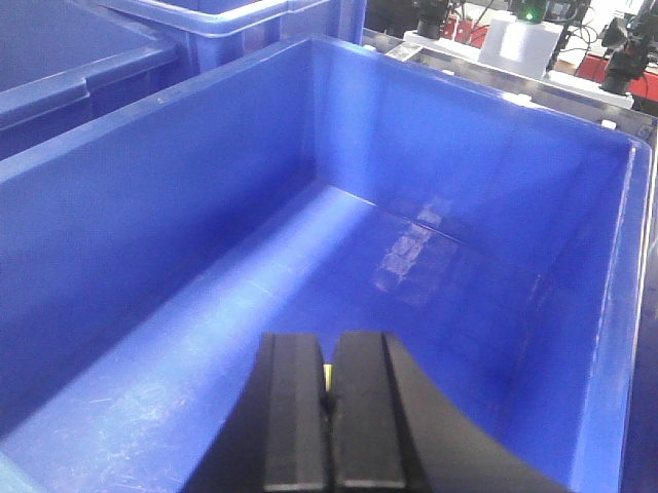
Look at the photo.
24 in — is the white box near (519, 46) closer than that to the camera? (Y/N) N
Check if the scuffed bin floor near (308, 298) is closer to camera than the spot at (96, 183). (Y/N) N
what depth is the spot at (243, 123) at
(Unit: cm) ~47.8 cm
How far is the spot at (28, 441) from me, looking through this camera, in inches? ~13.4 in
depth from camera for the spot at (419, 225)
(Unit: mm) ~596 mm
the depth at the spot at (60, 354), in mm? ~381 mm
